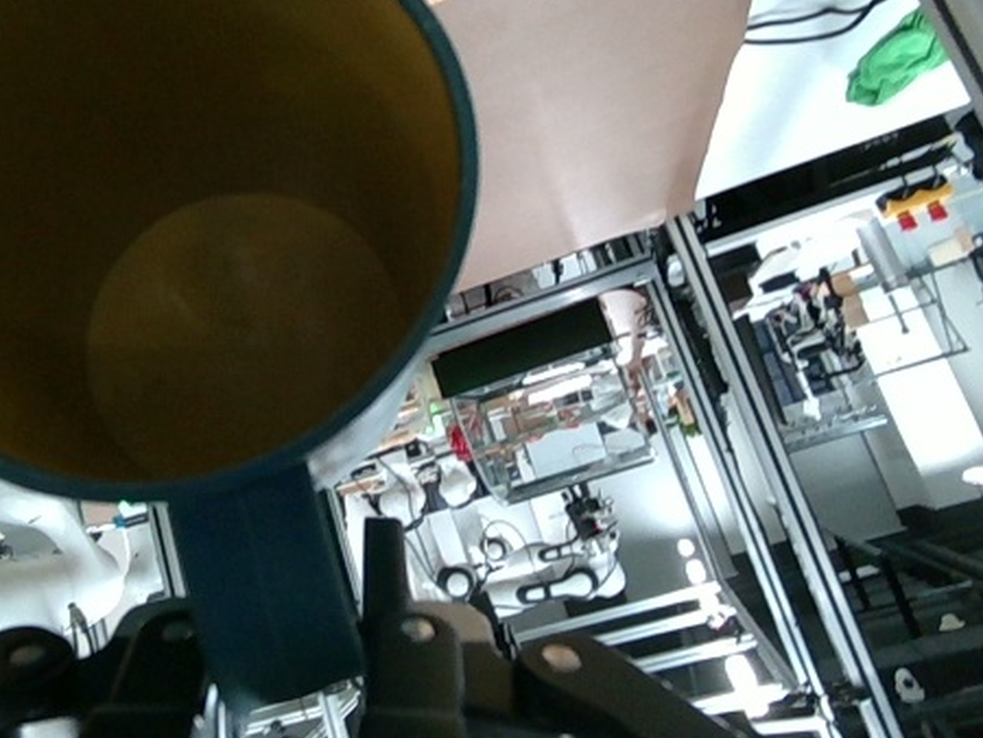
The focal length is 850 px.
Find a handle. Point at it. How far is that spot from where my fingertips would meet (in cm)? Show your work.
Where the fingertips would meet: pixel (316, 595), depth ≈ 16.4 cm
Handle: pixel (258, 551), depth ≈ 10.5 cm
Forward = object depth − fingertip depth = 10.5 − 16.4 = -5.9 cm
Right of the fingertips ≈ -0.3 cm
Down from the fingertips ≈ -2.8 cm
Total distance = √(forward² + right² + down²) = √((-5.9)² + (-0.3)² + (-2.8)²) = 6.5 cm
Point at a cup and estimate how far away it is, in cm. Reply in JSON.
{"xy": [151, 158], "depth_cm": 16.3}
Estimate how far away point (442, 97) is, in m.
0.111
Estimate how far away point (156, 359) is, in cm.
17.5
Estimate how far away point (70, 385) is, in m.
0.164
